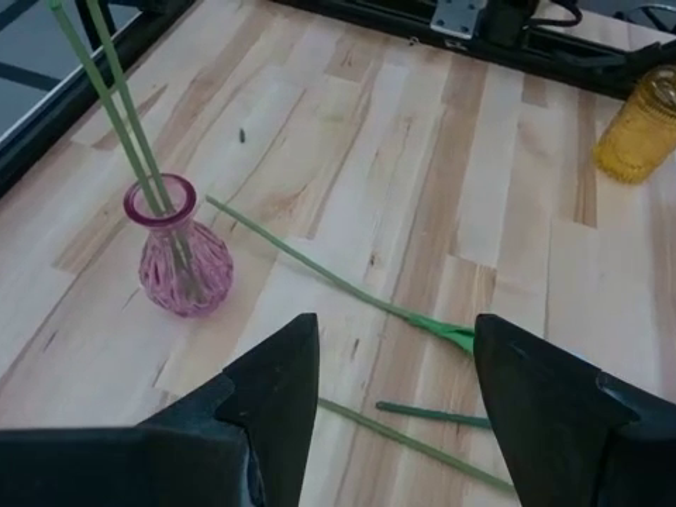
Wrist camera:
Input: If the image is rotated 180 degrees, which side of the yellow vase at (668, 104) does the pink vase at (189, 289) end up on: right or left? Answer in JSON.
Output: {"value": "right"}
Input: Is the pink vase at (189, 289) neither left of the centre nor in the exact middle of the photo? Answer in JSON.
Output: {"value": "no"}
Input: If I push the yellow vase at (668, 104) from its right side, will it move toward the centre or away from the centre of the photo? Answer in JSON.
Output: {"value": "toward the centre"}
